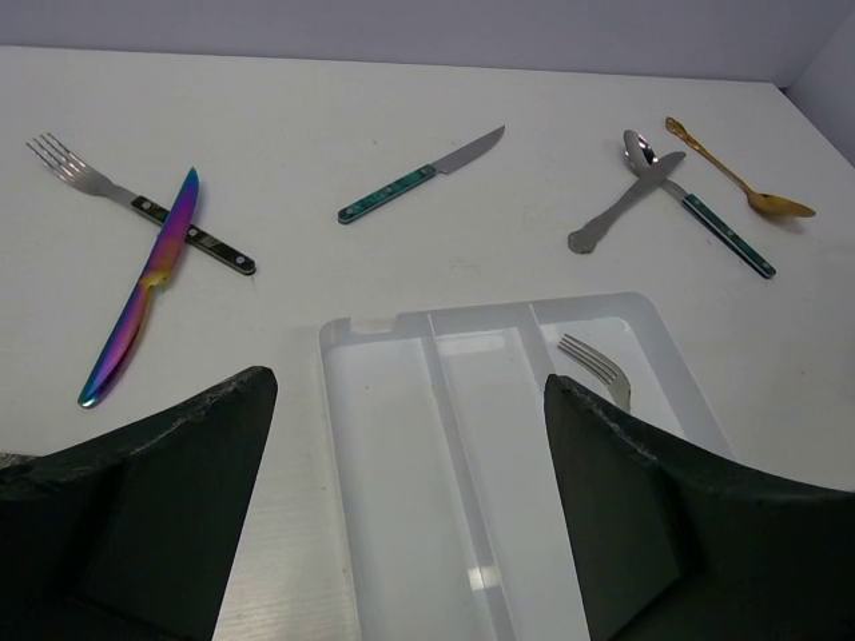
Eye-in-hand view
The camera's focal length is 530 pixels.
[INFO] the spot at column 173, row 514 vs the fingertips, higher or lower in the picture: lower
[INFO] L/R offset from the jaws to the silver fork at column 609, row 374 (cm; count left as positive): -14.6
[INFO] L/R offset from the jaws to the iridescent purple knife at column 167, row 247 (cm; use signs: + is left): +19.1
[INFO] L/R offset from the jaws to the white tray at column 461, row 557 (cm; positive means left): -2.7
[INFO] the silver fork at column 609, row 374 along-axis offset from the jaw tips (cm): 14.8
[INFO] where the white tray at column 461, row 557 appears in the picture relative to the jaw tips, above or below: below
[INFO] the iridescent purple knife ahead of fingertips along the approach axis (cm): 21.1
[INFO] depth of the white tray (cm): 31.4
